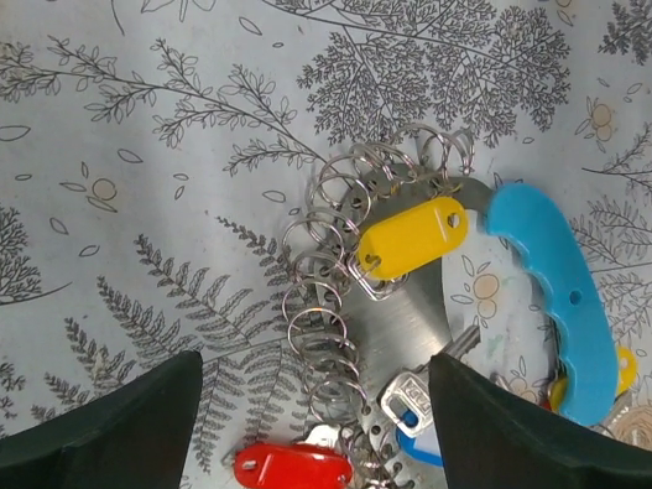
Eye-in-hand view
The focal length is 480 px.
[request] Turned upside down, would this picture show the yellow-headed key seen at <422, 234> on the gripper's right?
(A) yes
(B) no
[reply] (B) no
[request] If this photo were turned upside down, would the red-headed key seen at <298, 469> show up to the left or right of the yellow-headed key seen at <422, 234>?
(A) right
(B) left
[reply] (A) right
